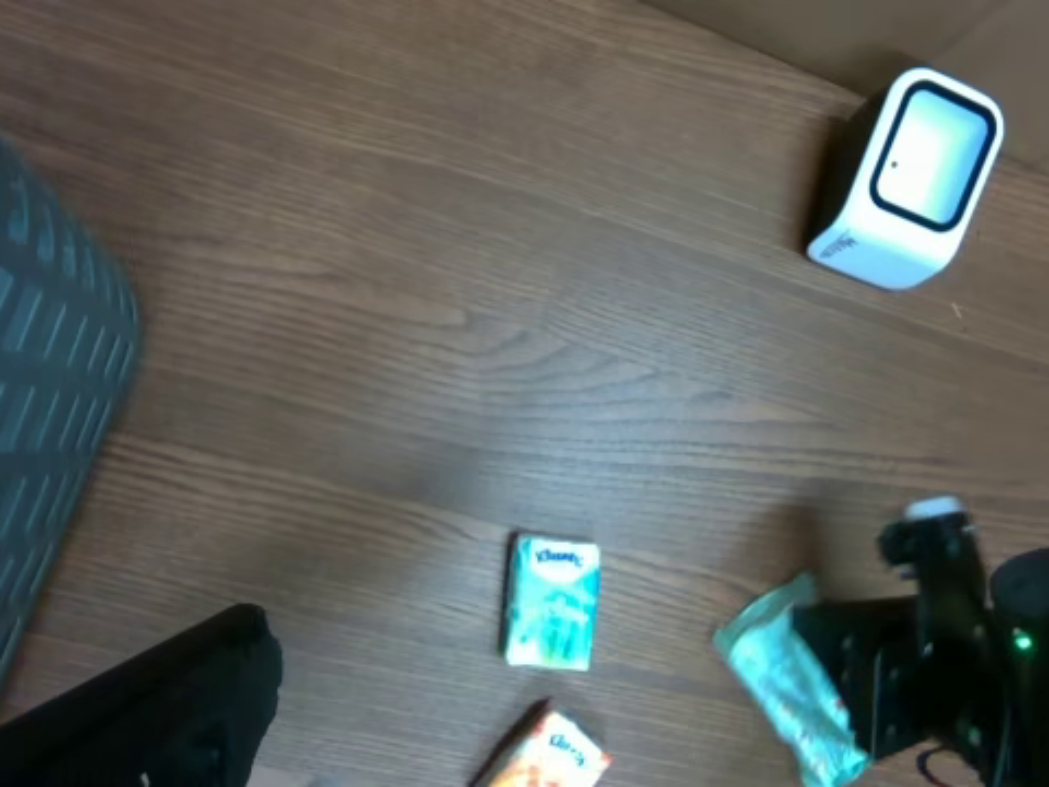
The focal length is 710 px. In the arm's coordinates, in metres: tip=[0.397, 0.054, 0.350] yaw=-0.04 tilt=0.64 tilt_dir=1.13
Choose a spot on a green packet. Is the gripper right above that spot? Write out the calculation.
Green packet: pixel (554, 589)
Where the gripper would land: (454, 516)
Gap right in the image ≈ 0.057 m
Gap up in the image ≈ -0.041 m
Image right, in the arm's axes = (cos(yaw), sin(yaw)) = (cos(-0.04), sin(-0.04)) = (0.999, -0.040)
Image up, in the arm's axes = (-sin(yaw), cos(yaw)) = (0.040, 0.999)
Move = gap right × image right + gap up × image up = 0.057 × (0.999, -0.040) + (-0.041) × (0.040, 0.999) = (0.055, -0.043) m
Goal = tip + move = (0.397, 0.054) + (0.055, -0.043) = (0.452, 0.011) m
Distance to move = √(0.055² + (-0.043)²) = 0.070 m
Lined up (within 0.02 m)? 0.070 ≥ 0.02, so no
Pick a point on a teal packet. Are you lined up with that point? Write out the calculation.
Teal packet: pixel (772, 659)
Where the gripper would land: (454, 516)
Gap right in the image ≈ 0.208 m
Gap up in the image ≈ -0.093 m
Image right, in the arm's axes = (cos(yaw), sin(yaw)) = (cos(-0.04), sin(-0.04)) = (0.999, -0.040)
Image up, in the arm's axes = (-sin(yaw), cos(yaw)) = (0.040, 0.999)
Move = gap right × image right + gap up × image up = 0.208 × (0.999, -0.040) + (-0.093) × (0.040, 0.999) = (0.204, -0.101) m
Goal = tip + move = (0.397, 0.054) + (0.204, -0.101) = (0.601, -0.047) m
Distance to move = √(0.204² + (-0.101)²) = 0.228 m
Lined up (within 0.02 m)? 0.228 ≥ 0.02, so no
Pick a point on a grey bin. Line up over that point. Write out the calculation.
Grey bin: pixel (29, 307)
Where the gripper would land: (454, 516)
Gap right in the image ≈ -0.166 m
Gap up in the image ≈ 0.082 m
Image right, in the arm's axes = (cos(yaw), sin(yaw)) = (cos(-0.04), sin(-0.04)) = (0.999, -0.040)
Image up, in the arm's axes = (-sin(yaw), cos(yaw)) = (0.040, 0.999)
Move = gap right × image right + gap up × image up = -0.166 × (0.999, -0.040) + 0.082 × (0.040, 0.999) = (-0.163, 0.089) m
Goal = tip + move = (0.397, 0.054) + (-0.163, 0.089) = (0.234, 0.143) m
Distance to move = √((-0.163)² + 0.089²) = 0.186 m
Lined up before the move (within 0.02 m)? 0.186 ≥ 0.02, so no
